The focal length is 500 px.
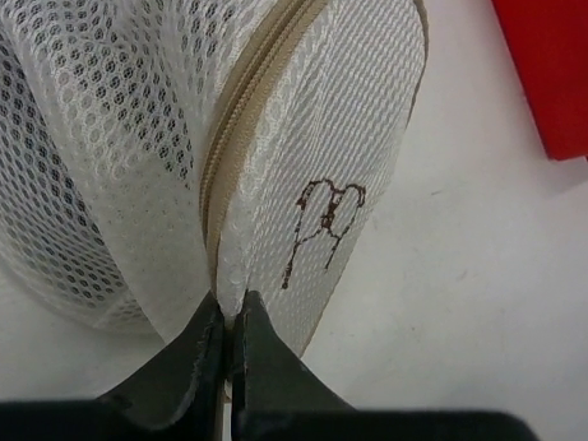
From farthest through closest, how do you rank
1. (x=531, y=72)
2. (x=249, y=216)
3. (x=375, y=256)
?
(x=531, y=72) → (x=375, y=256) → (x=249, y=216)

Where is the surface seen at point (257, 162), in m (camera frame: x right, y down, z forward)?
(-0.009, -0.014, 0.116)

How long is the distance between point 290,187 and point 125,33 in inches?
2.48

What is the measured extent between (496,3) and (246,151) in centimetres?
39.2

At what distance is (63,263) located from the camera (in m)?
0.18

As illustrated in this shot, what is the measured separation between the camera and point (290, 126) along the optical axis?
0.415ft

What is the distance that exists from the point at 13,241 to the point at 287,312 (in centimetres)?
10.7

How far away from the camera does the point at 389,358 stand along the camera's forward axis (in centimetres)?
29.0

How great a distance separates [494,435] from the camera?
34mm

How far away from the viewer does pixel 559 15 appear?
14.98 inches

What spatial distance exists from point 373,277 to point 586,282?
0.24 metres

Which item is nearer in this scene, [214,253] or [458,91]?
[214,253]

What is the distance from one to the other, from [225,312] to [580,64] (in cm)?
37.4

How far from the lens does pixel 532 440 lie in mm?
34

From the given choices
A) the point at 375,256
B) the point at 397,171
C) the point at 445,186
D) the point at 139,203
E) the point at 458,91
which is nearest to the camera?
the point at 139,203

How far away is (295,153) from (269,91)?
0.02 meters

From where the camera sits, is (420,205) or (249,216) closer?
(249,216)

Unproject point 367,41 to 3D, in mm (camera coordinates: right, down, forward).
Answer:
(22, -53, 147)

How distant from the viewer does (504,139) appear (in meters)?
0.40

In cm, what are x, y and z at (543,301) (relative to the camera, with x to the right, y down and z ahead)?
(19.1, 6.2, 38.7)

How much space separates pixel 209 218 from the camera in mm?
118

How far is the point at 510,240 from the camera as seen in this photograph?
1.237 ft
